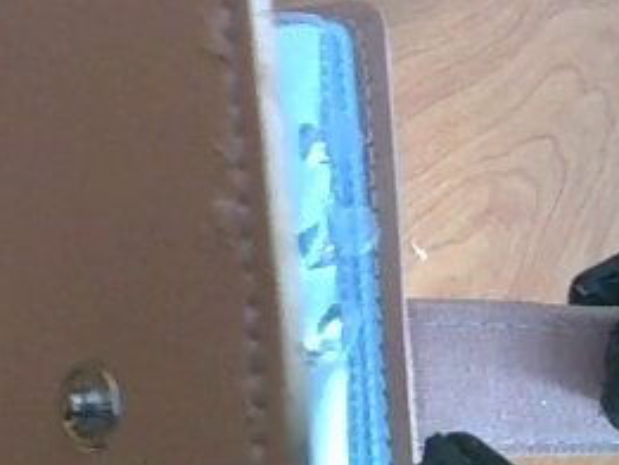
Which one is farther, camera-wise: the spot at column 67, row 328 or the spot at column 399, row 371? Tell me briefly. -> It would be the spot at column 399, row 371.
Is the spot at column 74, row 179 less than 4 cm away from where the picture was taken? -> No.
How far would I have to move to get from the spot at column 399, row 371 to the spot at column 74, row 179 in a straight line? Tell me briefly. -> Around 4.9 cm, point to point.
how far away is the spot at column 233, row 110 from the camera in this shot
Tell me briefly. -> The spot at column 233, row 110 sits about 8.2 cm away.
Out of the spot at column 342, row 428 and the spot at column 117, row 212, which one is the farther away? Tell me briefly. -> It's the spot at column 342, row 428.
I'd like the distance from the camera to the spot at column 3, row 39. Tell me briefly. -> 10.4 cm or so.
Can you estimate how far the spot at column 233, row 110 is from the spot at column 117, row 212? Tell me briefly. -> Somewhere around 1.7 cm.
